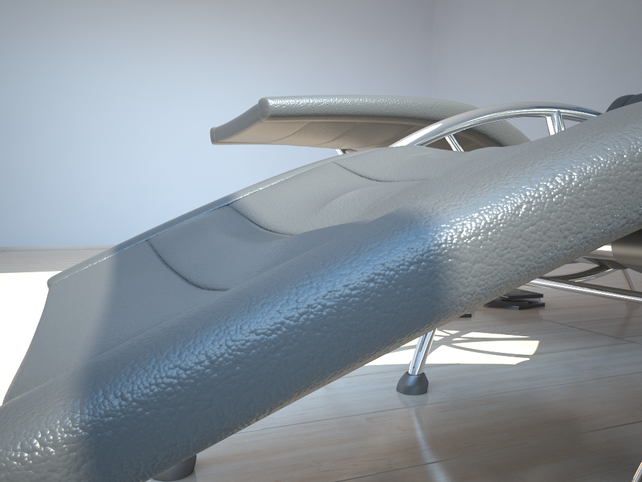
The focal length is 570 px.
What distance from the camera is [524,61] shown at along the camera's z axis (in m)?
5.53

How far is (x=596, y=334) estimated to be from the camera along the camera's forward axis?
2.00 m

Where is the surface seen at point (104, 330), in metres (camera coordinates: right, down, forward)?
(-0.15, 0.06, 0.38)

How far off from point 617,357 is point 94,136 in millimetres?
5118

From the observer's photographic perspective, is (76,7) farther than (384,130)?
Yes

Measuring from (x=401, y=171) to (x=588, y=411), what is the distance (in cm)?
84

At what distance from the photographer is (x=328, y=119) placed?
4.35ft

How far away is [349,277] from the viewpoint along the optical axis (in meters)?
0.27

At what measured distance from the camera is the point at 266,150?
6205 millimetres

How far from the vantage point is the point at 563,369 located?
5.11ft

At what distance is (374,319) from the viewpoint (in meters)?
0.27

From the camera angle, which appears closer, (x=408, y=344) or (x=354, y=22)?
(x=408, y=344)

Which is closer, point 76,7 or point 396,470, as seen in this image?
point 396,470

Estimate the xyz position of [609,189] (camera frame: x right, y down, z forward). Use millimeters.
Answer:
(155, -28, 305)

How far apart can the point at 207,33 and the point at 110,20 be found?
95cm

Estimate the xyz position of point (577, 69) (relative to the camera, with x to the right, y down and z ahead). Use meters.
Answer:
(2.23, -1.49, 4.94)

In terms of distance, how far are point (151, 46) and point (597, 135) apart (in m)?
5.98

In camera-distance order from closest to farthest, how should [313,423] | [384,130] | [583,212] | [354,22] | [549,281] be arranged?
[583,212], [549,281], [313,423], [384,130], [354,22]

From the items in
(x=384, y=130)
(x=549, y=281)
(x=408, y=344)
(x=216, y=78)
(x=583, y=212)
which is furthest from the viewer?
(x=216, y=78)

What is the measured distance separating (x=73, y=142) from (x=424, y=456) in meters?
5.31

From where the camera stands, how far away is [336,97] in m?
1.31

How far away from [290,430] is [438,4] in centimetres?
671

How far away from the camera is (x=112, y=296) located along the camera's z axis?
528 millimetres
